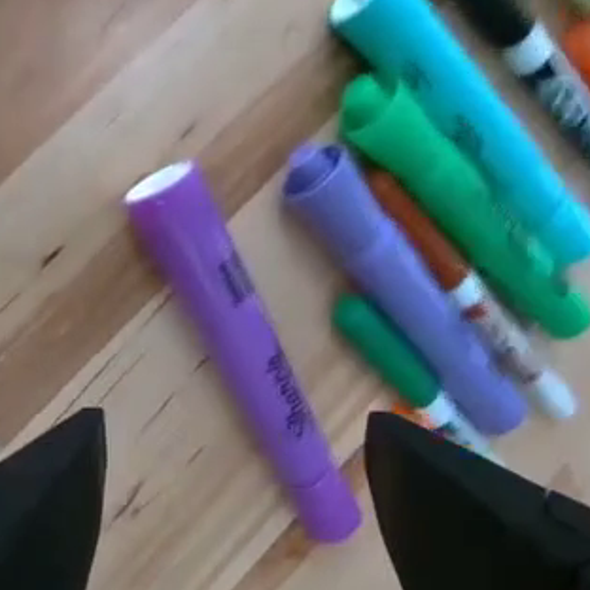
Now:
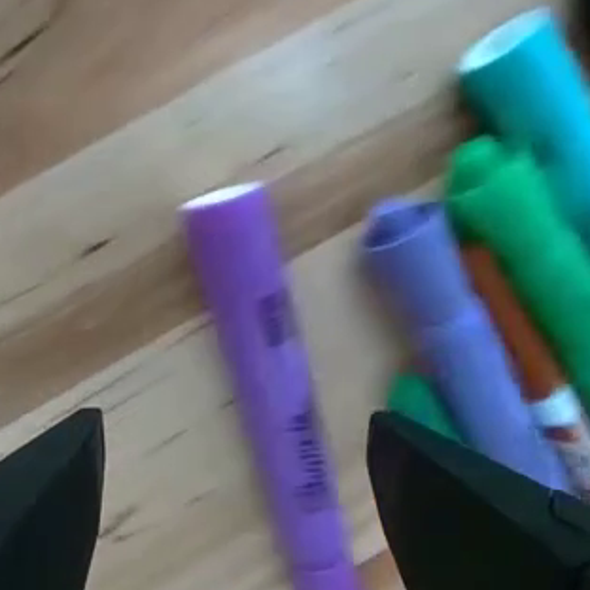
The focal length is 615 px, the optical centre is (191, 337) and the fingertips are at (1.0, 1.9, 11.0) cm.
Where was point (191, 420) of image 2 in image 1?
[173, 388]
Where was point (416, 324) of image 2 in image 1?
[348, 252]
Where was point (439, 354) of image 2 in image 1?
[371, 273]
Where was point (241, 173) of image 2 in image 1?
[166, 155]
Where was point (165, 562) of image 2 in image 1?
[180, 520]
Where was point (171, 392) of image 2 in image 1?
[149, 368]
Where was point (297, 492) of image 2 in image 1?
[282, 426]
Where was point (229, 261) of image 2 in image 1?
[182, 237]
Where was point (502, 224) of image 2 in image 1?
[395, 148]
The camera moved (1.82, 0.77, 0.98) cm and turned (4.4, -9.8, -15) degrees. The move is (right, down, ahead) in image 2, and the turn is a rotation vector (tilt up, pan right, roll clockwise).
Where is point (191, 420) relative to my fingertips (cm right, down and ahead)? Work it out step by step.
Same point in image 1: (173, 388)
Lens distortion: small
Corrected for the turn = (173, 388) rotated by (-4.4, 9.8, 15) degrees = (259, 443)
Parallax in x = 259 − 191 = 68 px
Pixels from centre = 259 − 191 = 68 px
Depth = (focal length × move right − pixels from centre × move ahead) ÷ parallax = (615 × 1.82 − 68 × 0.98) ÷ 68 = (1119.3 − 66.64) ÷ 68 = 1052.66 ÷ 68 = 15.5 cm
Right of the camera = (x − centre x) × depth ÷ focal length = (191 − 191) × 15.5 ÷ 615 = 0.0 cm
Down from the camera = (y − centre y) × depth ÷ focal length = (420 − 337) × 15.5 ÷ 615 = 2.1 cm
Offset = (right, down, depth) − fingertips = (0.0, 2.1, 15.5) − (1.0, 1.9, 11.0) = (-1.0, 0.2, 4.5) cm
Between the fingers? no
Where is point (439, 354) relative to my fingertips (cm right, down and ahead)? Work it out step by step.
Same point in image 1: (371, 273)
Lens distortion: small
Corrected for the turn = (371, 273) rotated by (-4.4, 9.8, 15) degrees = (496, 384)
Parallax in x = 496 − 439 = 57 px
Pixels from centre = 496 − 191 = 305 px
Depth = (focal length × move right − pixels from centre × move ahead) ÷ parallax = (615 × 1.82 − 305 × 0.98) ÷ 57 = (1119.3 − 298.9) ÷ 57 = 820.4 ÷ 57 = 14.4 cm
Right of the camera = (x − centre x) × depth ÷ focal length = (439 − 191) × 14.4 ÷ 615 = 5.8 cm
Down from the camera = (y − centre y) × depth ÷ focal length = (354 − 337) × 14.4 ÷ 615 = 0.4 cm
Offset = (right, down, depth) − fingertips = (5.8, 0.4, 14.4) − (1.0, 1.9, 11.0) = (4.8, -1.5, 3.4) cm
Between the fingers? no
